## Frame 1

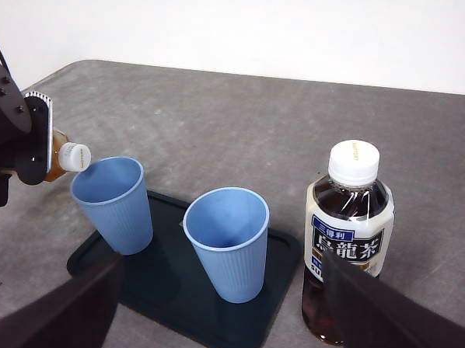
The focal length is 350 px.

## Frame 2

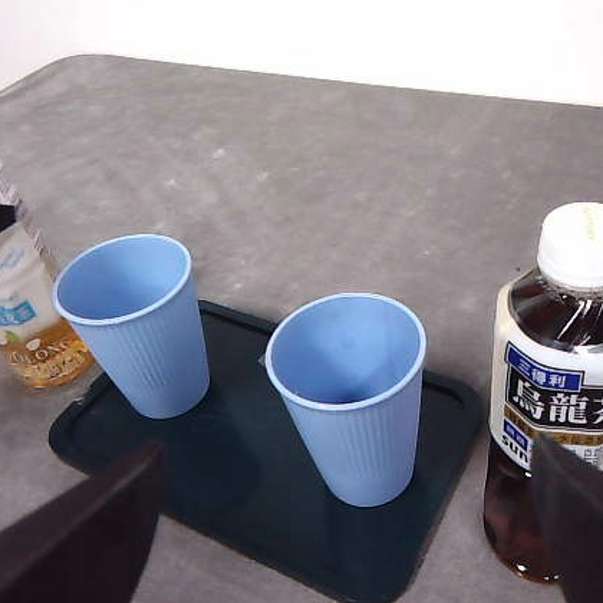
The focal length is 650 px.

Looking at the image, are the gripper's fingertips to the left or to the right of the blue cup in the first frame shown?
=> right
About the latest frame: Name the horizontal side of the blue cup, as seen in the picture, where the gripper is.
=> right
